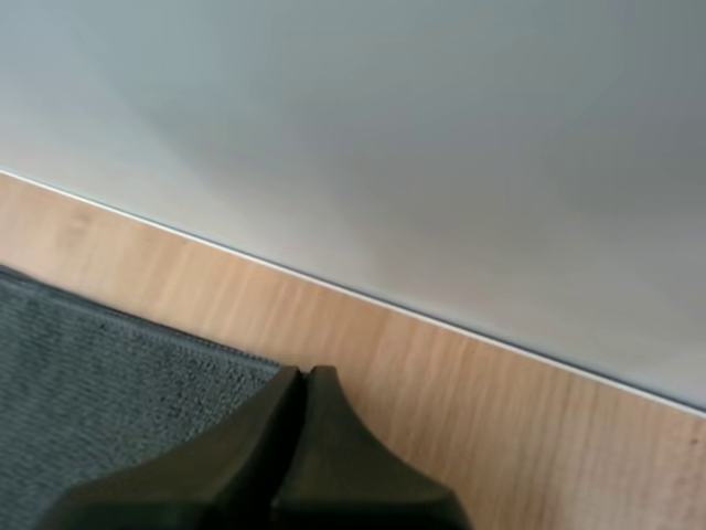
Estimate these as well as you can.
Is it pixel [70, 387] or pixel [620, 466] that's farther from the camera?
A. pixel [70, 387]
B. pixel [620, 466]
A. pixel [70, 387]
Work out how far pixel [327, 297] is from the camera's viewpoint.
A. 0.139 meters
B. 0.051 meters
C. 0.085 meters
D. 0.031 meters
A. 0.139 meters
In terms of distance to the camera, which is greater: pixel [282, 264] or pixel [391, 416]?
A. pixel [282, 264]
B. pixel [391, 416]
A. pixel [282, 264]
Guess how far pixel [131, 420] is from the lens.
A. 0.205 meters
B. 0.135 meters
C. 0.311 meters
B. 0.135 meters
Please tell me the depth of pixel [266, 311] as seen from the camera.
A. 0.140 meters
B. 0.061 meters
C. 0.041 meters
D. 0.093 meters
A. 0.140 meters
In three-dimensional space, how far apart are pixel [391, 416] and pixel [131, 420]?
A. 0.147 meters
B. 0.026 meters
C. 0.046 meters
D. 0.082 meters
D. 0.082 meters
